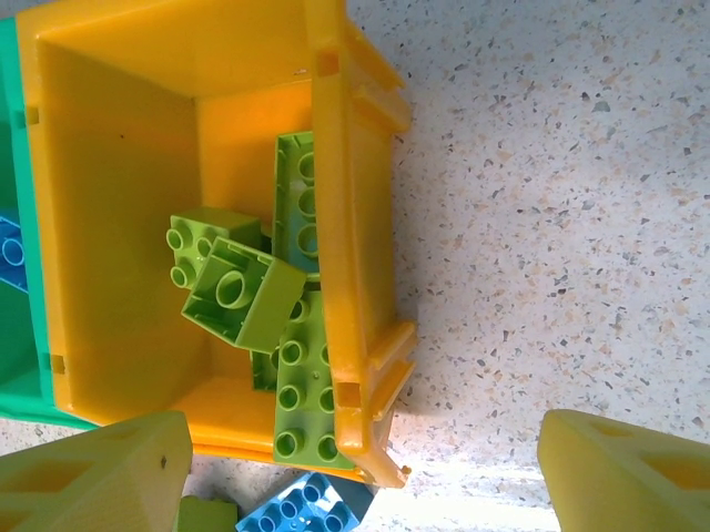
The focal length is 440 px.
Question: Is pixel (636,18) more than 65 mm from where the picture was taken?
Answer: yes

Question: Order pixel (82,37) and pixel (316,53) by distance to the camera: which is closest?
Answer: It looks like pixel (316,53) is nearer.

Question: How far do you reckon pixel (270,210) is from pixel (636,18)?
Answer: approx 161 mm

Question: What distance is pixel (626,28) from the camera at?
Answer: Roughly 151 mm from the viewpoint.

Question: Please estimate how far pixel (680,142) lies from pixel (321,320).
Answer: About 142 mm apart.

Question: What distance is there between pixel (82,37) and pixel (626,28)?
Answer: Estimated: 190 mm.

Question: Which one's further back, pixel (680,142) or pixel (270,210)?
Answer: The farther one is pixel (270,210).

